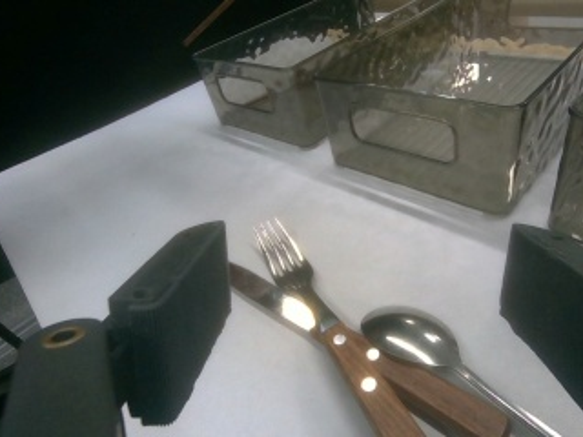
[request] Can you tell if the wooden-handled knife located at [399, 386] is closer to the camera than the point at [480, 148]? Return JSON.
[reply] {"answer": true}
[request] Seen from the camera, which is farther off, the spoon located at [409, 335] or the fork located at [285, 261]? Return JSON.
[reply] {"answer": "fork"}
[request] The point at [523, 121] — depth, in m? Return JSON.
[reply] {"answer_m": 0.198}
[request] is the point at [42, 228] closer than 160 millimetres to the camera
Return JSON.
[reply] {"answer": false}
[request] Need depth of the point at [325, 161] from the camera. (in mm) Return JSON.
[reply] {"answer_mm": 344}
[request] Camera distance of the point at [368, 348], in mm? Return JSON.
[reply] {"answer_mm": 182}
